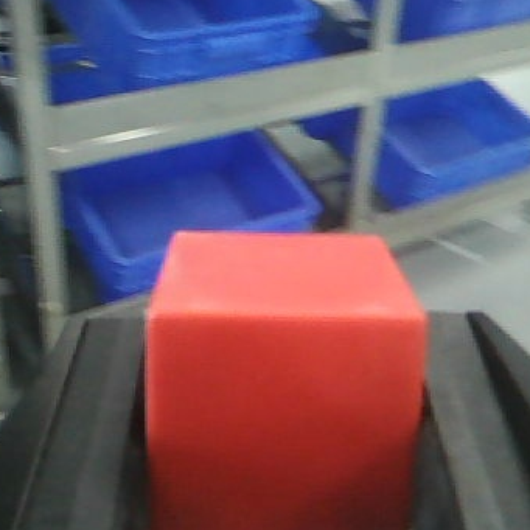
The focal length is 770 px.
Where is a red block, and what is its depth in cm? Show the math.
Pixel: (286, 339)
Endpoints: (146, 395), (421, 395)
Span in pixels = 421 - 146 = 275 px
True span ≈ 3.2 cm
Depth = focal length × true span / span in pixels = 770 × 3.2 / 275 = 9.0 cm
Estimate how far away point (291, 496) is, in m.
0.09
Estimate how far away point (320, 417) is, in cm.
9.0
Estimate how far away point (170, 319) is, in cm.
8.5
